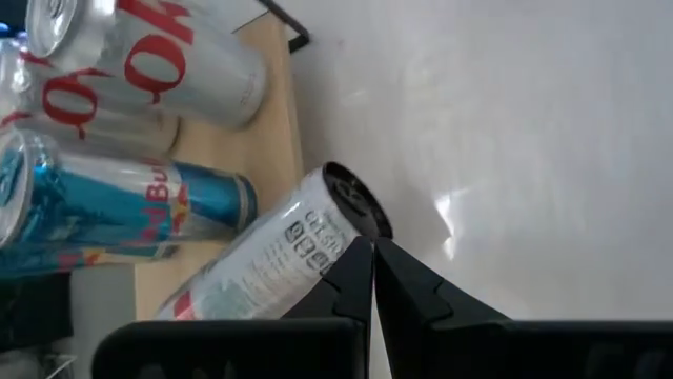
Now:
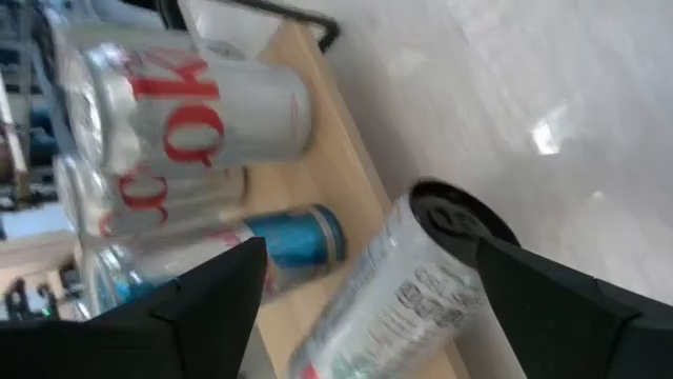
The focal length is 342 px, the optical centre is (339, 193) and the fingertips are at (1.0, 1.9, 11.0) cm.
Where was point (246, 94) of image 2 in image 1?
[215, 54]
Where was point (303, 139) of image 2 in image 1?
[248, 114]
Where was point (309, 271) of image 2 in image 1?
[216, 228]
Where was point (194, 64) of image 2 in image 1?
[179, 7]
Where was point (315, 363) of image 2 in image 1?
[194, 291]
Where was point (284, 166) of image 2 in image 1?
[219, 135]
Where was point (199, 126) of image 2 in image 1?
[163, 61]
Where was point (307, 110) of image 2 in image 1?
[261, 91]
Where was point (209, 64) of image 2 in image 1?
[192, 15]
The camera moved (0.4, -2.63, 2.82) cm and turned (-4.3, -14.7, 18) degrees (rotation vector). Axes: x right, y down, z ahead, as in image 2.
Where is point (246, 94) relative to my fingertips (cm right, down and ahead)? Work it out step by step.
Same point in image 1: (215, 54)
Lens distortion: small
With the camera's turn undone = (215, 54) rotated by (4.3, 14.7, -18) degrees = (266, 65)
Shift in y = 65 - 94 = -29 px
Pixels from centre = 65 - 193 = -128 px
Depth = (focal length * move down - pixels from centre * move ahead) / shift = (342 * (-2.63) - (-128) * 2.82) / (-29) = (-899.46 - (-360.96)) / (-29) = -538.5 / (-29) = 18.6 cm
Right of the camera = (x - centre x) * depth / focal length = (246 - 339) * 18.6 / 342 = -5.1 cm
Down from the camera = (y - centre y) * depth / focal length = (94 - 193) * 18.6 / 342 = -5.4 cm
From the fingertips = (right, down, depth) - fingertips = (-5.1, -5.4, 18.6) - (1.0, 1.9, 11.0) = (-6.1, -7.3, 7.6) cm
If I closed now, would that point be between the fingertips? no
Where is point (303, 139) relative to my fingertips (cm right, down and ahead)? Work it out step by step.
Same point in image 1: (248, 114)
Lens distortion: small
With the camera's turn undone = (248, 114) rotated by (4.3, 14.7, -18) degrees = (313, 109)
Shift in y = 109 - 139 = -30 px
Pixels from centre = 109 - 193 = -84 px
Depth = (focal length * move down - pixels from centre * move ahead) / shift = (342 * (-2.63) - (-84) * 2.82) / (-30) = (-899.46 - (-236.88)) / (-30) = -662.58 / (-30) = 22.1 cm
Right of the camera = (x - centre x) * depth / focal length = (303 - 339) * 22.1 / 342 = -2.3 cm
Down from the camera = (y - centre y) * depth / focal length = (139 - 193) * 22.1 / 342 = -3.5 cm
From the fingertips = (right, down, depth) - fingertips = (-2.3, -3.5, 22.1) - (1.0, 1.9, 11.0) = (-3.3, -5.4, 11.1) cm
If I closed now, would that point be between the fingertips? no
